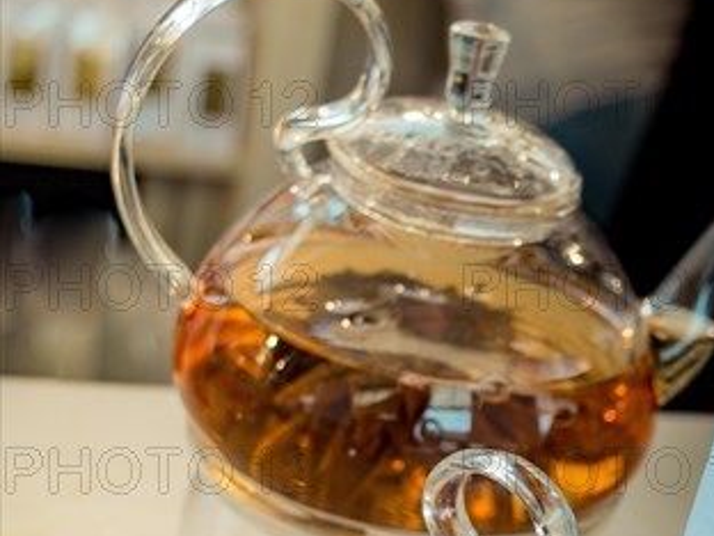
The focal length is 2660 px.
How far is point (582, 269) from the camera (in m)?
0.748
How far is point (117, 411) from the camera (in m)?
0.876
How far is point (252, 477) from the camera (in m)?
0.725
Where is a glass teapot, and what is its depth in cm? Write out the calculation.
Location: (419, 298)
Opposite edges: (113, 170), (667, 399)
Size in the image = √((667 - 113)² + (399 - 170)²) = 599 px
Real size ≈ 16.2 cm
Depth = focal length · real size / size in the image = 2660 · 16.2 / 599 = 71.9 cm
